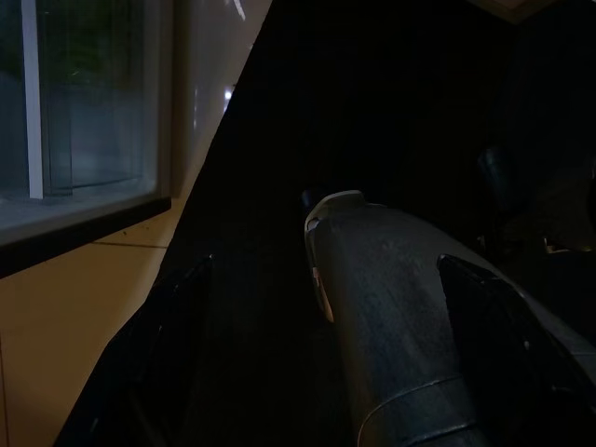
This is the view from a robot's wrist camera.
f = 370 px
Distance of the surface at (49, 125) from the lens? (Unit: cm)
31.8 cm.
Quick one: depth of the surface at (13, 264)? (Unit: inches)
10.6 in.
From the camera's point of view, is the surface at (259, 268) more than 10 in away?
Yes.
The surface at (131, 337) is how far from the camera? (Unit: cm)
7.4 cm.
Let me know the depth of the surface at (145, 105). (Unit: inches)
19.6 in.
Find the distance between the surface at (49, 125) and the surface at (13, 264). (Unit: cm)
12.5 cm.
